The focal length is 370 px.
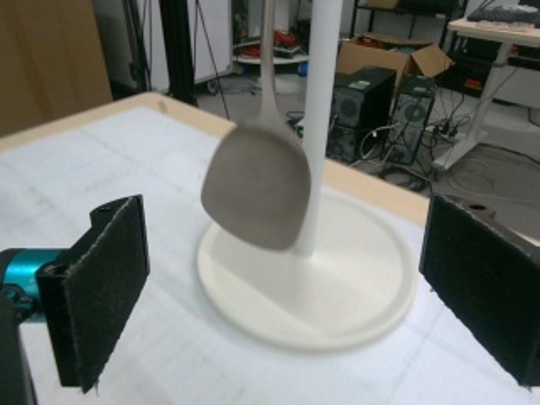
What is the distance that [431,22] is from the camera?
9.156 ft

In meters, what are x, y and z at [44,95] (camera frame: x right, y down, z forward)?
(-1.121, -0.534, 1.745)

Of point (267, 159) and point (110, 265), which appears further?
point (267, 159)

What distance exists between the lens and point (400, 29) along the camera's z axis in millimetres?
2973

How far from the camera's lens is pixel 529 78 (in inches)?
64.34

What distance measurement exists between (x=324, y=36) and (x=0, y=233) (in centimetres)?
38.9

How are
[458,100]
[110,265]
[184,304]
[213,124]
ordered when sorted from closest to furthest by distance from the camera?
[110,265] → [184,304] → [213,124] → [458,100]

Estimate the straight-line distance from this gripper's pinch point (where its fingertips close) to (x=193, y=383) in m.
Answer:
0.202

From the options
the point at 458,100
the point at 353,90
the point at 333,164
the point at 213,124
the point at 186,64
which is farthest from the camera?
the point at 458,100

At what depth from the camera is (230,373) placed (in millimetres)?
268

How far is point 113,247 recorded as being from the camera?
0.080 meters

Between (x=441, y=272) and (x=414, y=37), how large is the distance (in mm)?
3288

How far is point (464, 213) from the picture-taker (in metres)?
0.086

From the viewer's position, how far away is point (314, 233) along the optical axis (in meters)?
0.345

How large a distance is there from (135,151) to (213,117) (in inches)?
7.72

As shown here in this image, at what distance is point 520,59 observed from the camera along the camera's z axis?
1738 millimetres

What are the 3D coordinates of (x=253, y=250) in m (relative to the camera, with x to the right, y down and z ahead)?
(-0.016, 0.047, 0.359)

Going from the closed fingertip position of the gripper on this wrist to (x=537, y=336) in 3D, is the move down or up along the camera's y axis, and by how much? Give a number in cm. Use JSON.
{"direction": "down", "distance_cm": 1.8}

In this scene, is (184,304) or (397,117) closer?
(184,304)

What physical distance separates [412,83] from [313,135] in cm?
167.2

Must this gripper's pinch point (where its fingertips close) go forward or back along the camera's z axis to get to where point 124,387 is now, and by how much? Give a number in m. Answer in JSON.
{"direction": "forward", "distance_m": 0.143}

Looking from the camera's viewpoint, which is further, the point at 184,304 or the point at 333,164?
the point at 333,164

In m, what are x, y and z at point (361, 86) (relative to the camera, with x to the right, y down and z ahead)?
(0.408, -0.516, 1.663)

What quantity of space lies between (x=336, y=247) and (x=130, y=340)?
0.204m

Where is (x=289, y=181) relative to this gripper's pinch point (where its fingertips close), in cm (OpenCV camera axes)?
(1.0, -1.9, 11.7)

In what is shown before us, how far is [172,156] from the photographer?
0.530 meters

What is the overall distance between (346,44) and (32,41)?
75.96 inches
